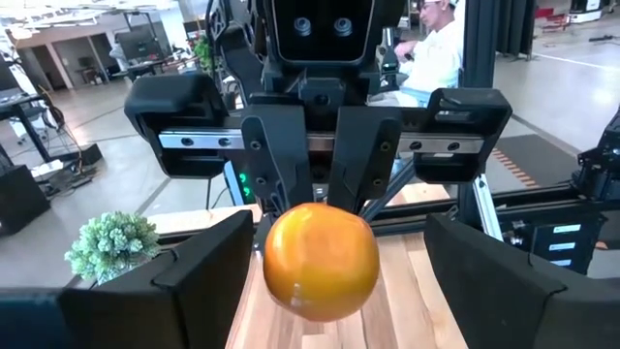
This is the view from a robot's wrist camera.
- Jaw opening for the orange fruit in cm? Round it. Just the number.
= 3
